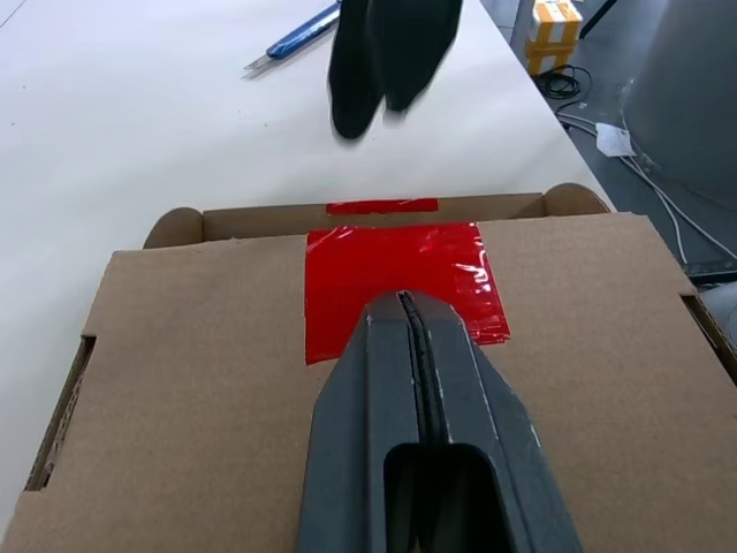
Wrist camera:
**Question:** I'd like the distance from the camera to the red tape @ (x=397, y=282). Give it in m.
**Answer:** 0.116 metres

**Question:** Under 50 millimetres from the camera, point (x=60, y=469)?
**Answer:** No

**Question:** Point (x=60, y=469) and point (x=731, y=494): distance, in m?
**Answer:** 0.128 metres

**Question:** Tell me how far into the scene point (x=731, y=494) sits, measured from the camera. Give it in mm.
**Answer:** 82 millimetres

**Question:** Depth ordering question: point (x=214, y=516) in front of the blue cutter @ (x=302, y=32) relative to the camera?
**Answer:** Yes

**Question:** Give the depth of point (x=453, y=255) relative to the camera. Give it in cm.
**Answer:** 12.2 centimetres

